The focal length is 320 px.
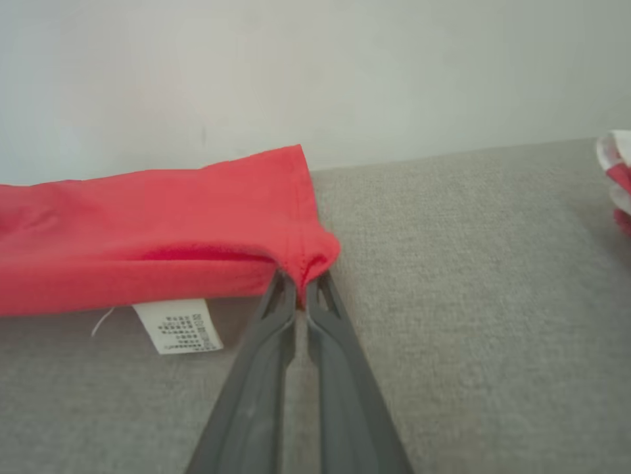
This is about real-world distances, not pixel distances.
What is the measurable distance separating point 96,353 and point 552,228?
232 millimetres

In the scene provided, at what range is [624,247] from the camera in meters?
0.148

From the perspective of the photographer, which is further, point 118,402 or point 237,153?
point 237,153

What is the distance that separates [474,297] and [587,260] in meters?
0.059

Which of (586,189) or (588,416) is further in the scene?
(586,189)

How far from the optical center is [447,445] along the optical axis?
0.094 metres

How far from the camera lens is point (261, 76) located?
0.369 m

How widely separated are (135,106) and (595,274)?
0.465 meters

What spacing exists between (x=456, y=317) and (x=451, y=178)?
128 mm

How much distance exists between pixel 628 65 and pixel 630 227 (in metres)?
0.302

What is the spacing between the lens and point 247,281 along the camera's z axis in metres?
0.124

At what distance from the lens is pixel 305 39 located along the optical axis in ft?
1.134

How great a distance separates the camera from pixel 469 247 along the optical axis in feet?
0.539

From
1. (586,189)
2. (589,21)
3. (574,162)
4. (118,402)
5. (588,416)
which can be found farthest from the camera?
(589,21)

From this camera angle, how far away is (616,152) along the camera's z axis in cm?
14.1

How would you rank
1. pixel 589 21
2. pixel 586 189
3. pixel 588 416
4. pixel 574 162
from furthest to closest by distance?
pixel 589 21 > pixel 574 162 > pixel 586 189 > pixel 588 416

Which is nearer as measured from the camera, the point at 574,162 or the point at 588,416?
the point at 588,416

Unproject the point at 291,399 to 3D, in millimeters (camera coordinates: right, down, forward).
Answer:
(-9, 59, 113)

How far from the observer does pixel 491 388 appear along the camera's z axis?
0.106 metres

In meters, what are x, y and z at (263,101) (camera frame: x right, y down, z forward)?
(-0.061, -0.155, 0.384)

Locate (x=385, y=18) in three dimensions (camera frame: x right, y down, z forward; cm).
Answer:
(6.8, -21.3, 33.0)

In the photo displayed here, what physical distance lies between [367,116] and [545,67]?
185mm

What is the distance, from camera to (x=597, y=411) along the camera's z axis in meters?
0.095
